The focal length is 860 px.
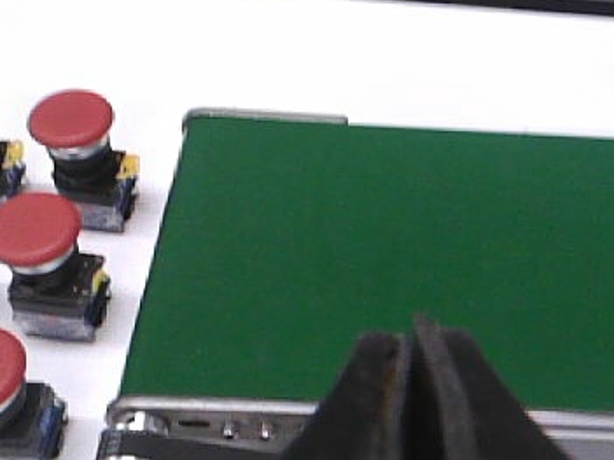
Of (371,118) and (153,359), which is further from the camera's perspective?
(371,118)

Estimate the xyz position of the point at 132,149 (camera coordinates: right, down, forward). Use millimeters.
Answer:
(-98, -46, 501)

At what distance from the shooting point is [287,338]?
34.8 centimetres

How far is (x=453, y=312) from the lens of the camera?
354mm

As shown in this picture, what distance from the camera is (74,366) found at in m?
0.421

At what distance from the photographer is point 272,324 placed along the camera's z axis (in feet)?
1.156

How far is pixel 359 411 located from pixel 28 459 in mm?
313

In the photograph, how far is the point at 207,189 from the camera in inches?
15.57

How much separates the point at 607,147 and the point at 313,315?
170 mm

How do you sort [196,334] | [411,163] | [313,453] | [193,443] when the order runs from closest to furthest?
[313,453] → [193,443] → [196,334] → [411,163]

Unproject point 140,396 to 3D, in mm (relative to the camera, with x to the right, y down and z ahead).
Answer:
(-61, 62, 335)

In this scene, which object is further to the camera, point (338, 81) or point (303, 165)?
point (338, 81)

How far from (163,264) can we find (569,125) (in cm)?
26.9

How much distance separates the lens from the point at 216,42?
1.830 ft

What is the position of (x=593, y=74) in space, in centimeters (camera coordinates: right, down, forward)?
(18.5, -10.0, 53.5)

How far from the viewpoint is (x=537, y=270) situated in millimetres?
364

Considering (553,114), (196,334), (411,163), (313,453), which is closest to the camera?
(313,453)

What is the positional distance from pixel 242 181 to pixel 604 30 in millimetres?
305

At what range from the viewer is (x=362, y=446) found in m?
0.085

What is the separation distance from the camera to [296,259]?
1.217 feet

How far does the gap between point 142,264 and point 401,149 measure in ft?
0.485

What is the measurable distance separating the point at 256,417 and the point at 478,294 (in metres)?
0.104

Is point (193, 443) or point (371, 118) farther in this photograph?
point (371, 118)
